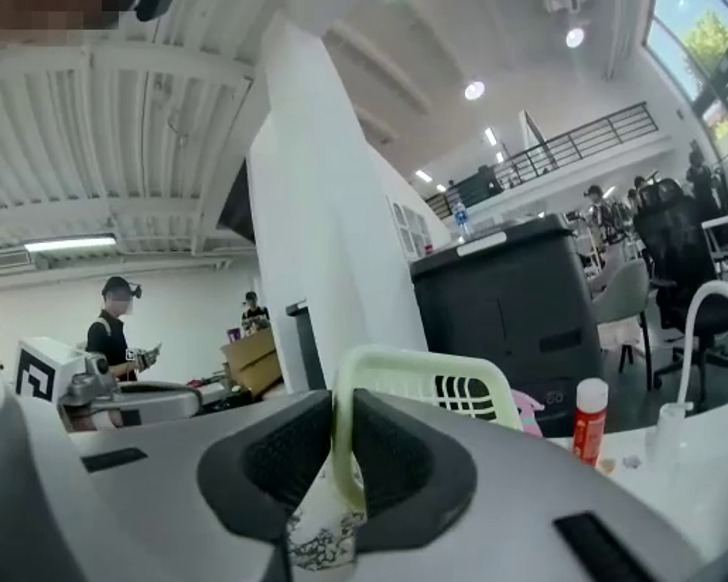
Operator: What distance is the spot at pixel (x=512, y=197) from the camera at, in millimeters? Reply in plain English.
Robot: The spot at pixel (x=512, y=197) is at a depth of 4057 mm.
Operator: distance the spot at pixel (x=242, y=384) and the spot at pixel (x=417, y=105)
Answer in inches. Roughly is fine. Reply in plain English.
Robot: The distance of the spot at pixel (x=242, y=384) from the spot at pixel (x=417, y=105) is about 235 in.
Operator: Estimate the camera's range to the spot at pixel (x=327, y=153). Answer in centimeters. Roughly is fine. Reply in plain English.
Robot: The depth of the spot at pixel (x=327, y=153) is 52 cm.
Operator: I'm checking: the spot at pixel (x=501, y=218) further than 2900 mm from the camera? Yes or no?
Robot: Yes
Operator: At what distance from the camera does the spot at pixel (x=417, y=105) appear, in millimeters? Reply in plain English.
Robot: The distance between the lens and the spot at pixel (x=417, y=105) is 3909 mm.
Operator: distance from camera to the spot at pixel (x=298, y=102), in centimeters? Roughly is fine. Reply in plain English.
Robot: The spot at pixel (x=298, y=102) is at a depth of 55 cm.
